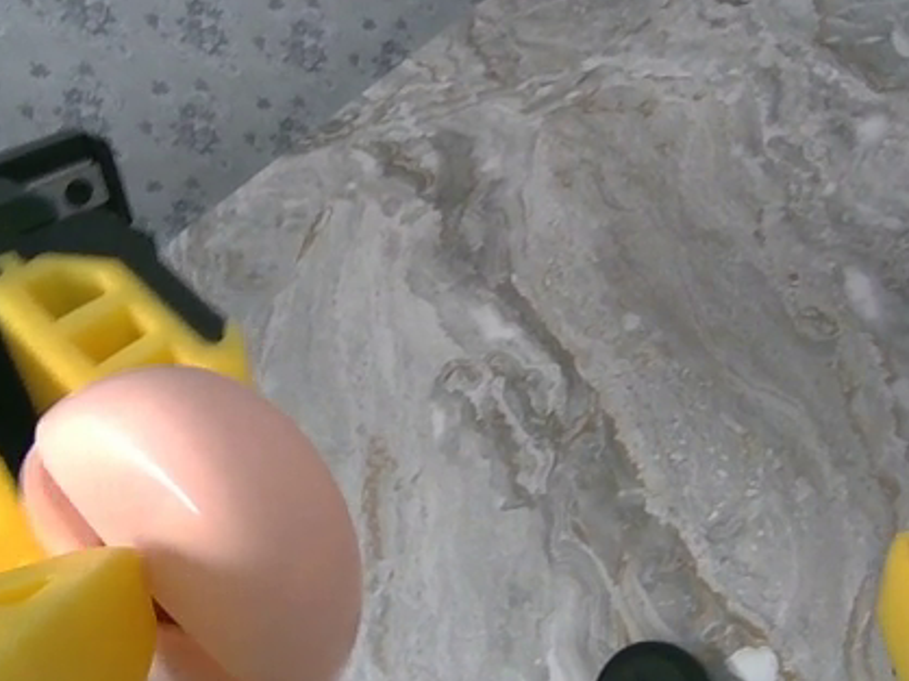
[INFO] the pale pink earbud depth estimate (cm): 9.0
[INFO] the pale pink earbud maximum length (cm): 4.5
